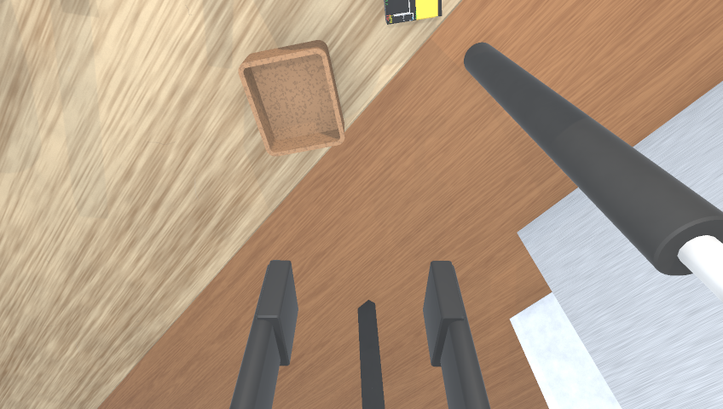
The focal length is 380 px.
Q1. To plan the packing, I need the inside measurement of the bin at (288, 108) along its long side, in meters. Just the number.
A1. 0.073

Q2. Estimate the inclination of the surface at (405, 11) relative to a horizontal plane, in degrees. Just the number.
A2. 0

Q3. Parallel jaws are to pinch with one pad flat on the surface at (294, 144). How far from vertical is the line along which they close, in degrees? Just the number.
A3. 90

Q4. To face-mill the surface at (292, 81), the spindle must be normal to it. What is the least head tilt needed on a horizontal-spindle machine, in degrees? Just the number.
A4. 90

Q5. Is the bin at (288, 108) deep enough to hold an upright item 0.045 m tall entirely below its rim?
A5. No

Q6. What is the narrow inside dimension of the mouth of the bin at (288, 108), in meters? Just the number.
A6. 0.061

